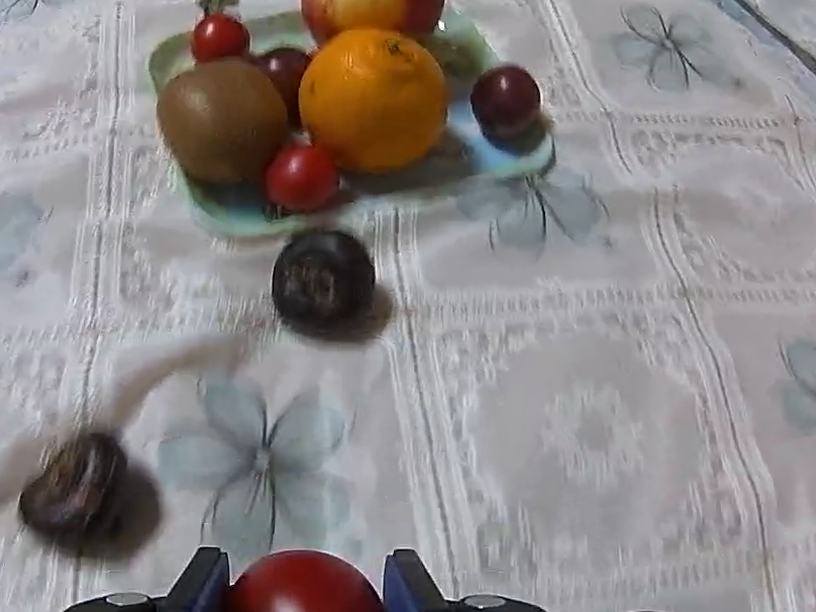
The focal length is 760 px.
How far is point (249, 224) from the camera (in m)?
0.33
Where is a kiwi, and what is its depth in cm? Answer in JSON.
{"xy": [220, 119], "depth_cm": 31.8}
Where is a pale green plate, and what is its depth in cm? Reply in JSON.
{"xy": [518, 163], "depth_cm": 36.4}
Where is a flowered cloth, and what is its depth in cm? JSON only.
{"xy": [657, 390], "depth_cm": 29.8}
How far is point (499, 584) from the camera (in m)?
0.26
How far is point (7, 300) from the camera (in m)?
0.30
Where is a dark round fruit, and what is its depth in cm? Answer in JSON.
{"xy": [321, 283], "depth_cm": 30.0}
